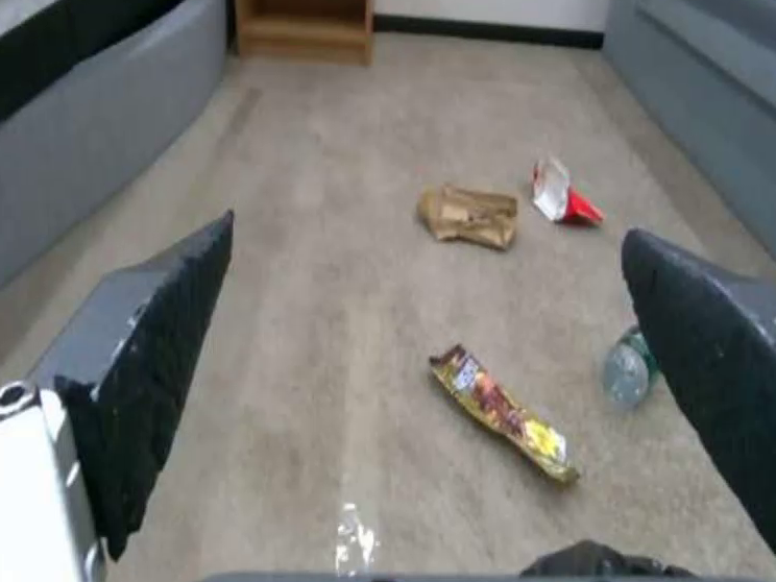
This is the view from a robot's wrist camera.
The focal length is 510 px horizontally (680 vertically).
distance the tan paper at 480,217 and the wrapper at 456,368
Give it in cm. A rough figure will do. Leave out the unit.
30
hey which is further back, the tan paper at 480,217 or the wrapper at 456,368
tan paper
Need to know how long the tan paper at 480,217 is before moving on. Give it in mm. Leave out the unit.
178
